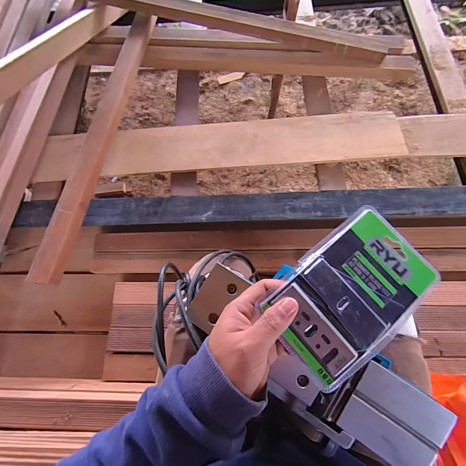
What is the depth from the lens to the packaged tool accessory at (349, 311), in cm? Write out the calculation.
Opposite edges: (290, 352), (414, 248)
Real size across the view ~ 15.1 cm
Apparent size = sqrt((414 - 290)**2 + (352 - 248)**2) = 162 px
Focal length ~ 270 px
Depth = focal length * real size / apparent size = 270 * 15.1 / 162 = 25.2 cm
